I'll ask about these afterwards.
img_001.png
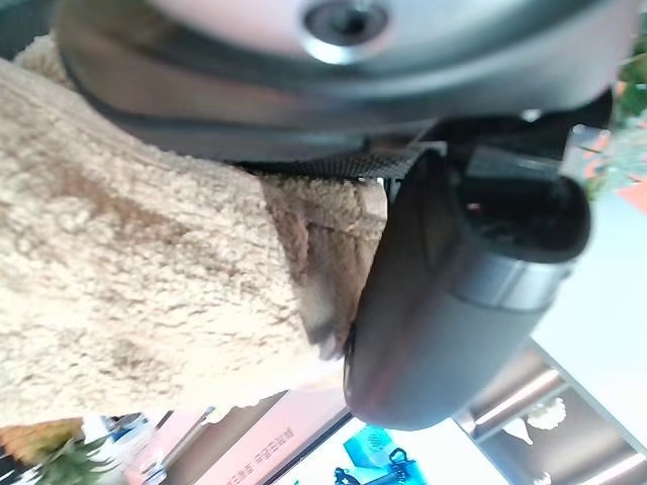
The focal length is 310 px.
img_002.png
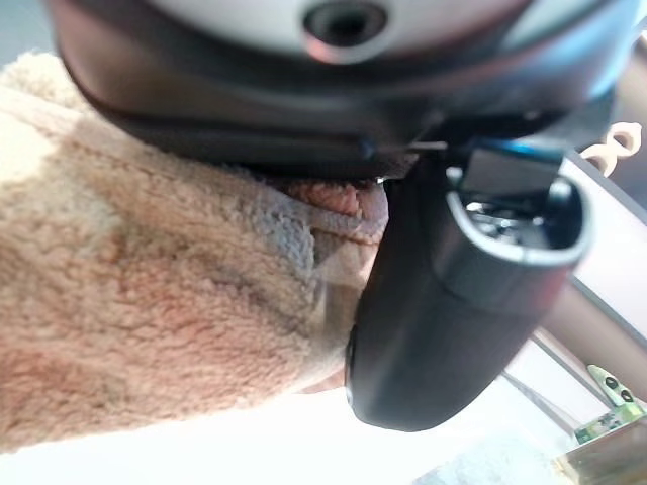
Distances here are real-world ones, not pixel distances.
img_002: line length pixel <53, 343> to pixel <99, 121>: 5.0 cm
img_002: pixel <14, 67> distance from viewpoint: 6.2 cm
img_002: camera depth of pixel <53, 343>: 6.7 cm
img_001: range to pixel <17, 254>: 7.2 cm
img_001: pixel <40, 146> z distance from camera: 7.0 cm
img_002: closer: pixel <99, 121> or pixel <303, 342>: pixel <99, 121>
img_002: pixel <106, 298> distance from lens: 6.8 cm
